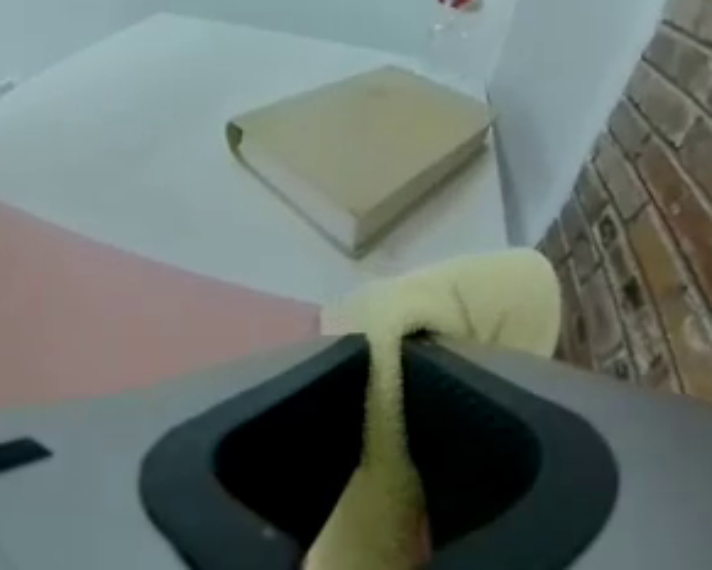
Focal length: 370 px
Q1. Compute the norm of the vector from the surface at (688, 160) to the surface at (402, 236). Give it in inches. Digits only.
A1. 12.6

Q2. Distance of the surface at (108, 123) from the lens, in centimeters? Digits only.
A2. 32.7

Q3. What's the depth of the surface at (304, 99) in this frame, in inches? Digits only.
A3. 12.3

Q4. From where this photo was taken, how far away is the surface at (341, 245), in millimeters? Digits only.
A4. 272

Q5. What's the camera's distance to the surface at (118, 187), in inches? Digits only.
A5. 11.1

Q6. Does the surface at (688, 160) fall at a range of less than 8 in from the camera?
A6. nope

